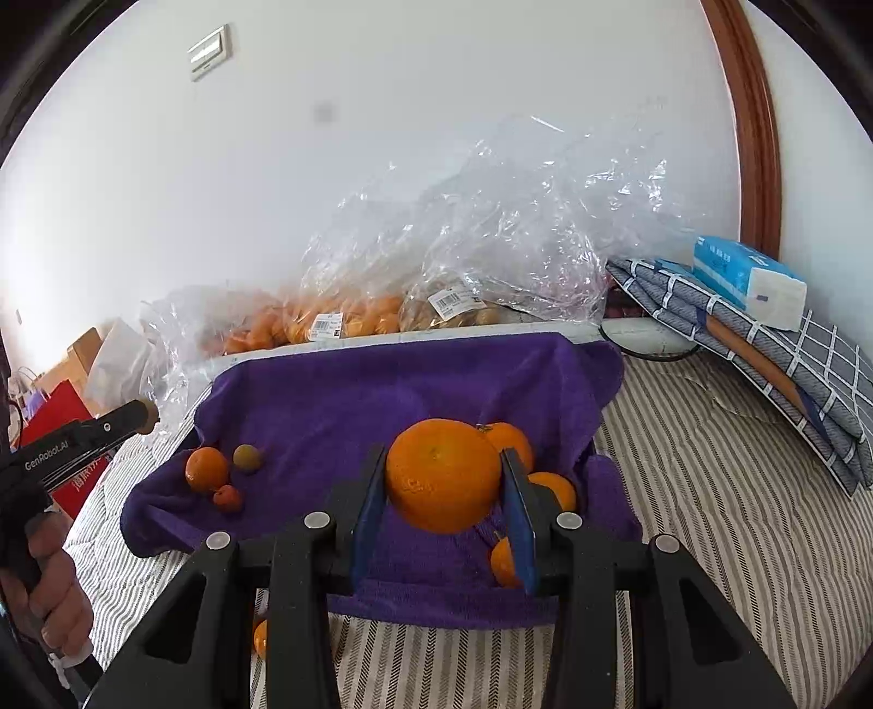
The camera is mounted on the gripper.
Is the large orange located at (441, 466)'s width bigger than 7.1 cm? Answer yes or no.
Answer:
No
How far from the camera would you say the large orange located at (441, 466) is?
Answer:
Looks like 10.1 cm.
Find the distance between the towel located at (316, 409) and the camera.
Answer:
I'd say 28.6 cm.
